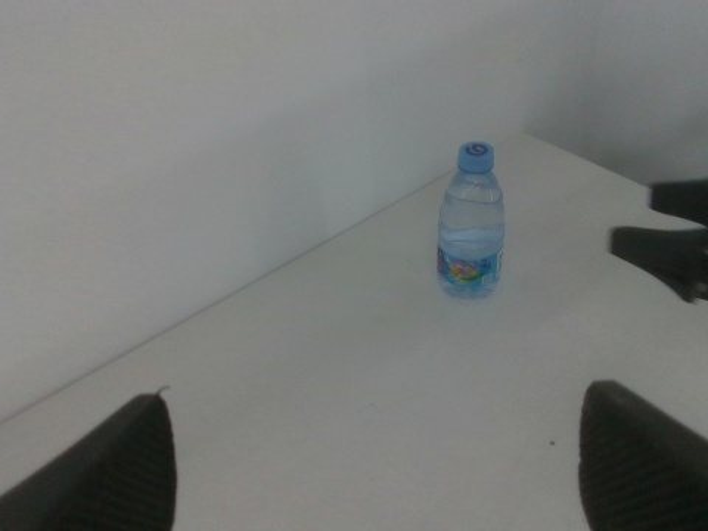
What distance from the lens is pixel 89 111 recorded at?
0.536 meters

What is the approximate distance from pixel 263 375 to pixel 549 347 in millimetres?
277

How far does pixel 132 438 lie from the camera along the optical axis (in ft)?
0.325

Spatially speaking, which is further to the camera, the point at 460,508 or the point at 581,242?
the point at 581,242

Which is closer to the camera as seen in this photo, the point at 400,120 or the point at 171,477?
the point at 171,477

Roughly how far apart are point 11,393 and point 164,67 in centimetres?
32.8

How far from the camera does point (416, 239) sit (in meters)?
0.785

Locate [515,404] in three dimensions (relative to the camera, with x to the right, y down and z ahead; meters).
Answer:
(0.144, 0.124, 0.597)

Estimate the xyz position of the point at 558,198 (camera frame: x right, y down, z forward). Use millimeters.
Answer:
(249, -82, 817)

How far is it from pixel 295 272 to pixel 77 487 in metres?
0.676

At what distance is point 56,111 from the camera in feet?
1.702

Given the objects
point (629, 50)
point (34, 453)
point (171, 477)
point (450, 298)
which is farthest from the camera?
point (629, 50)

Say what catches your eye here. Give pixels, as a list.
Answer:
- water bottle [474, 221]

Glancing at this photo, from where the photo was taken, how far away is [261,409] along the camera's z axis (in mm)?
620

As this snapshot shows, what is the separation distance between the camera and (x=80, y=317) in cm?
62.7

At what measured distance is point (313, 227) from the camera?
0.773 meters

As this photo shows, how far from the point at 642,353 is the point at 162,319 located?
472 millimetres

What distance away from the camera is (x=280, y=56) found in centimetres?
63.0
